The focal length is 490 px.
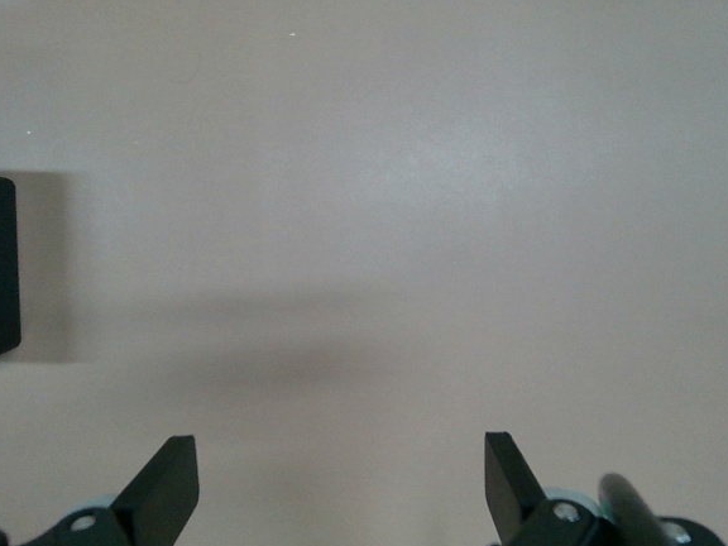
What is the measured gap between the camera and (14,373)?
661 millimetres

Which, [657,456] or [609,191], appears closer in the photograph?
[609,191]

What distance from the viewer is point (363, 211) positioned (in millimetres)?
627

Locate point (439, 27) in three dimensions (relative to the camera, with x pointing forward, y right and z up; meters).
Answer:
(0.598, 0.094, 0.306)

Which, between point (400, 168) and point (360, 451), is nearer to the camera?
point (400, 168)

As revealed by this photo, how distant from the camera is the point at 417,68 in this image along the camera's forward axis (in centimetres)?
60.5

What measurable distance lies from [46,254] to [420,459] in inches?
22.23

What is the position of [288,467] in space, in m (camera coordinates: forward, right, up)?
(0.670, -0.102, -0.263)

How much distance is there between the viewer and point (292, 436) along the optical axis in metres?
0.664

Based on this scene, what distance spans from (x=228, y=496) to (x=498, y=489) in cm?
63.2

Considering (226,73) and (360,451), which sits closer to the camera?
(226,73)

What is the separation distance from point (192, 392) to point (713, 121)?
76.2 centimetres

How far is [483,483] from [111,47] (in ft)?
2.452

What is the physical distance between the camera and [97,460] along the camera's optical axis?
2.207 feet

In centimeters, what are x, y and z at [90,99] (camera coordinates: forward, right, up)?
(61.8, -34.7, 22.1)

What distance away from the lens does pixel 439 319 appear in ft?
2.104

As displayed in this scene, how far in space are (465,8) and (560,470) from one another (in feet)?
2.029

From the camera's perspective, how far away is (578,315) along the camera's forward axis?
2.089ft

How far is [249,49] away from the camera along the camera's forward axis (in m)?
0.606

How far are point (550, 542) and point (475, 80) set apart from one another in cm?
59.8

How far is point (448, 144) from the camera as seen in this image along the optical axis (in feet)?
2.017
